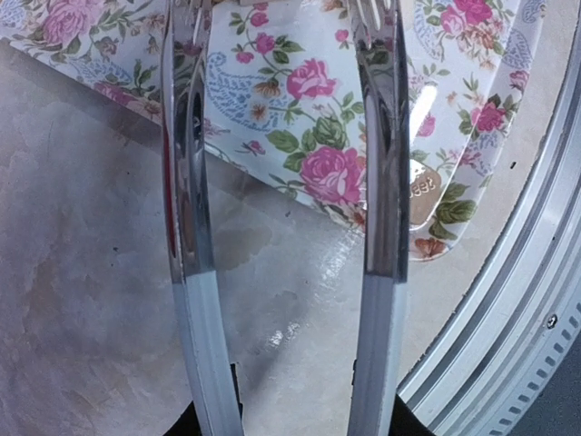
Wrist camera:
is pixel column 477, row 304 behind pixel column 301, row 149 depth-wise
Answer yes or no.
yes
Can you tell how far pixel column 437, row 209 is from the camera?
13.4 cm
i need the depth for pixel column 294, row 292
13.6 cm
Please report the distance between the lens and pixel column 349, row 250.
13.6 cm
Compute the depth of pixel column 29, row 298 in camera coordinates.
12.3 cm
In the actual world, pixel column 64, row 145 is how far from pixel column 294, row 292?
12.3 cm
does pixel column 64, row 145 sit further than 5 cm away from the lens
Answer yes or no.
yes
